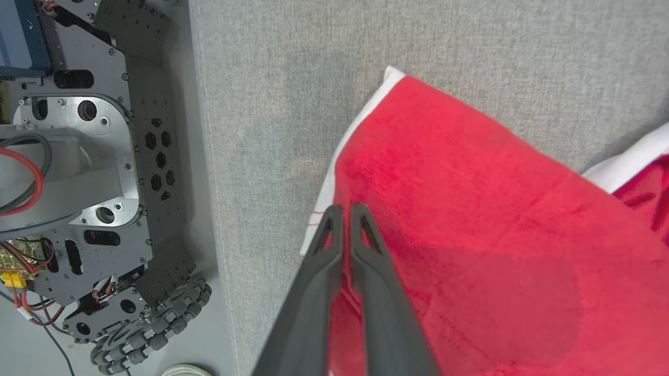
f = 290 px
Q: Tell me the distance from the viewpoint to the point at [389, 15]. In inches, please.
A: 5.2
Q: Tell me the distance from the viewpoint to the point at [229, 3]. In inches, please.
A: 5.8
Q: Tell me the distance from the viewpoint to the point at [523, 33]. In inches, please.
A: 5.0
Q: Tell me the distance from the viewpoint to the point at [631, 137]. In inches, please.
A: 5.2
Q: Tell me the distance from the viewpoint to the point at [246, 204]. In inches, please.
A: 6.6
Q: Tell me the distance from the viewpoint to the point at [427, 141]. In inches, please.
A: 5.0
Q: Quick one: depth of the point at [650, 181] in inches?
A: 4.7
